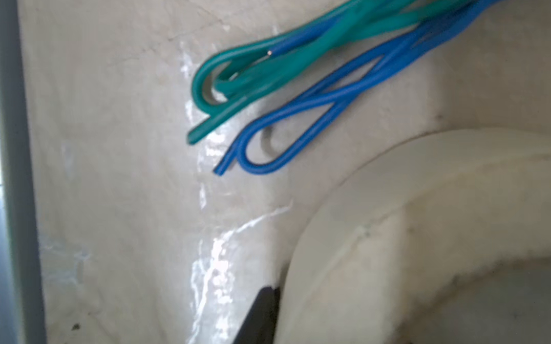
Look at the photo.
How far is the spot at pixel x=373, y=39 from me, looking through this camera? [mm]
About 84 millimeters
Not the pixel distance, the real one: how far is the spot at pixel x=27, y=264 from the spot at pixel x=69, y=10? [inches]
About 2.9 inches
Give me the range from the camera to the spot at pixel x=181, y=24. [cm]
About 9.7 centimeters
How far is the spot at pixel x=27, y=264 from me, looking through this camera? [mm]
About 123 millimeters
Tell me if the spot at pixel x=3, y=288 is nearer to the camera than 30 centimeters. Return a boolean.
True
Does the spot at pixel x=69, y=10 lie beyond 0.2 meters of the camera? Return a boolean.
False
